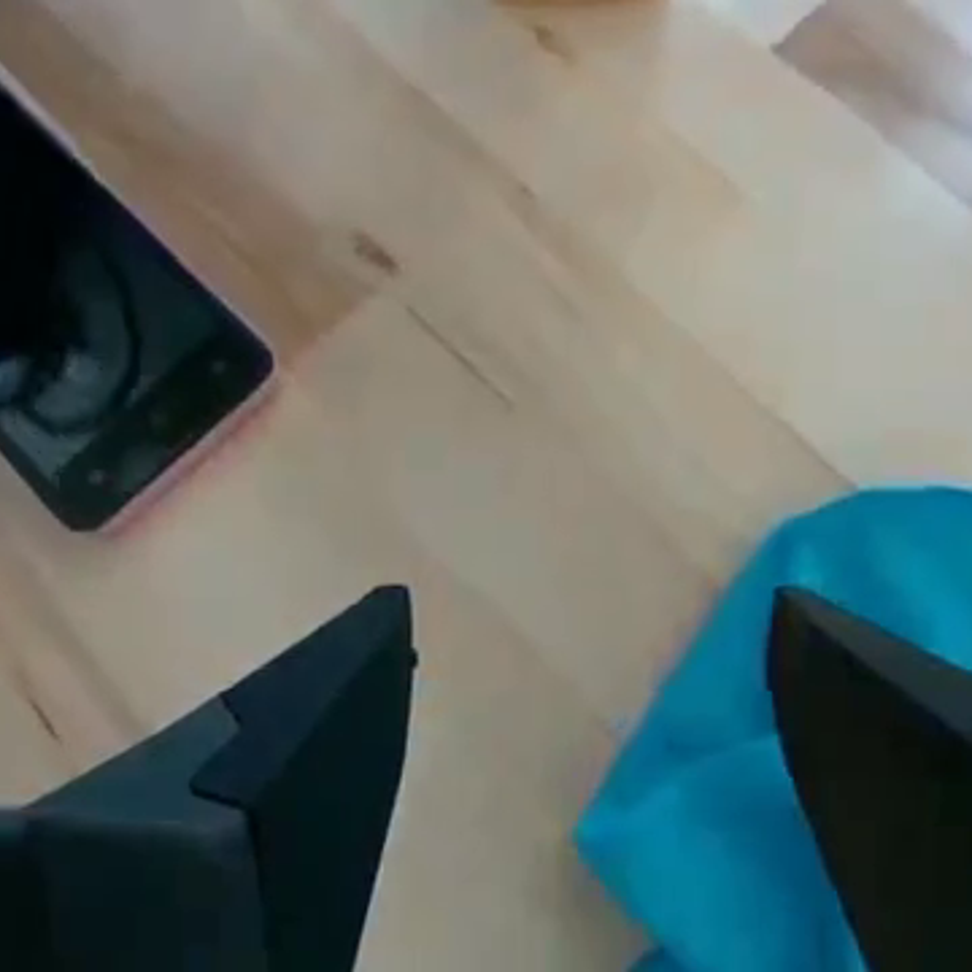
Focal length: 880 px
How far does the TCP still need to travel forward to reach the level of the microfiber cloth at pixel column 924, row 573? In the gripper's forward direction, the gap from the tips to the microfiber cloth at pixel column 924, row 573 measures 10.2 cm.
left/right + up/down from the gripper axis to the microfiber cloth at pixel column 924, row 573 In gripper coordinates, pointing the fingers straight at the microfiber cloth at pixel column 924, row 573 calls for a shift of 8.6 cm to the right and 4.1 cm down.
